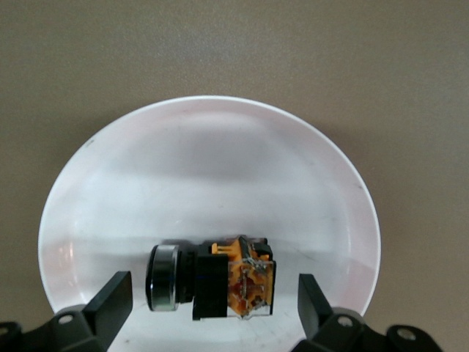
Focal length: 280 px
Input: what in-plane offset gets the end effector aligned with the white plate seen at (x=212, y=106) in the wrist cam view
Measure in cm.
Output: Left by 0.1cm and up by 9.7cm
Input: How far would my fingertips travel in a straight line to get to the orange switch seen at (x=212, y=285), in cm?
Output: About 2.0cm
